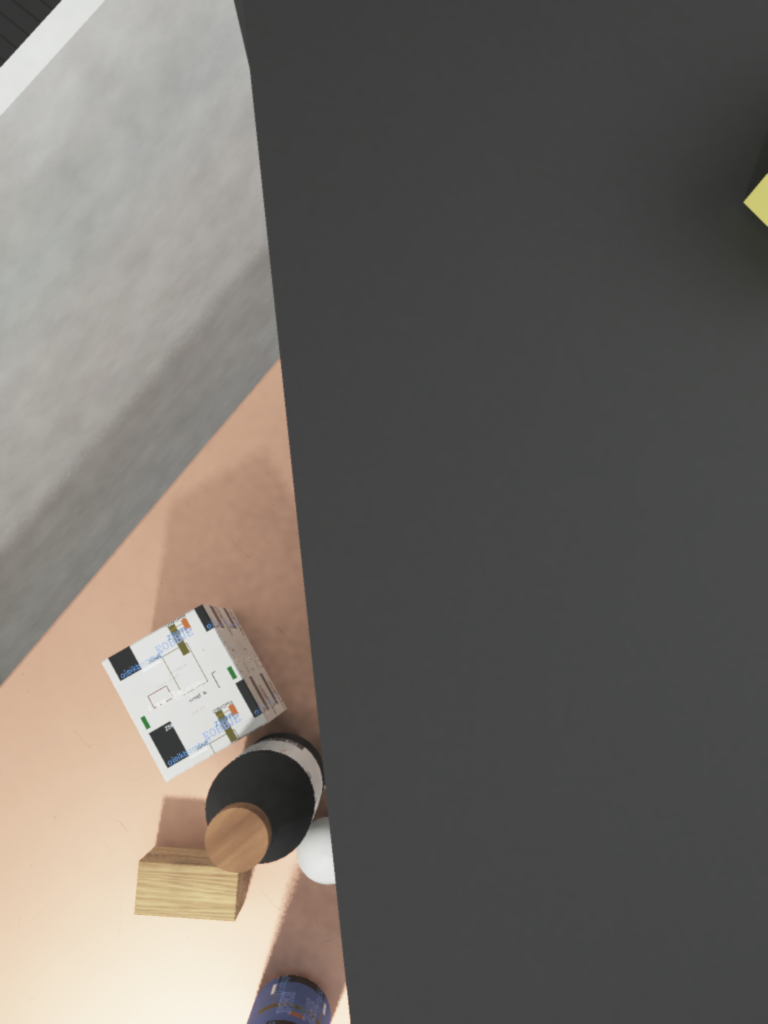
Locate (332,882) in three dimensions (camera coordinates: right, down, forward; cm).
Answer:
(-3.3, 24.1, 69.9)

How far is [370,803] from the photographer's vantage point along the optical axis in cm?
18.9

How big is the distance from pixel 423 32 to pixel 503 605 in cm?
11.0

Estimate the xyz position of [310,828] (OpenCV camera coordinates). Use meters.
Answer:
(-0.048, 0.207, 0.705)

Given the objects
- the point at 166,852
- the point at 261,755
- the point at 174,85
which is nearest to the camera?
the point at 261,755

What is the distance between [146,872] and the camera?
0.683 metres

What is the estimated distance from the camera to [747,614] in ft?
0.632

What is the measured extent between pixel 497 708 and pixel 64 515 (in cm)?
112.4

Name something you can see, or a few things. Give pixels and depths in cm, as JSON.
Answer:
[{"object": "block", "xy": [187, 886], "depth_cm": 68.2}]

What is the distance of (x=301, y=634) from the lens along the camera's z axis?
2.458ft

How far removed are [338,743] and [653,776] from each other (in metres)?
0.056

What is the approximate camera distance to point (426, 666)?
19.1 centimetres

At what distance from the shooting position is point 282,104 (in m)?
0.203

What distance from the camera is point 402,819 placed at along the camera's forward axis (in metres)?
0.188

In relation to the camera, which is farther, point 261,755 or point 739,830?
point 261,755

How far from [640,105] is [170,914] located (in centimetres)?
60.8

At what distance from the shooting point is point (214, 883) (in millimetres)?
682

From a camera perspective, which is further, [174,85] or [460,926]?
[174,85]
